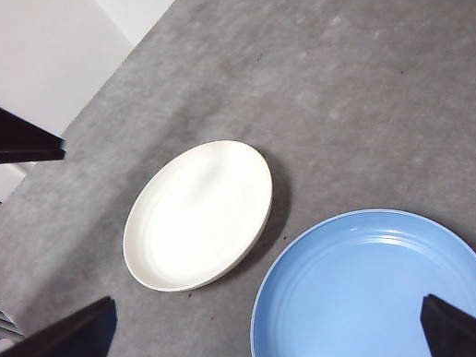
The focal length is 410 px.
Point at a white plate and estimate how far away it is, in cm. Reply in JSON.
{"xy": [198, 215], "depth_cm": 50.0}
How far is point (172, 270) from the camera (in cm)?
46.3
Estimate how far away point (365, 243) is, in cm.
38.0
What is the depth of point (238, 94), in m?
0.603
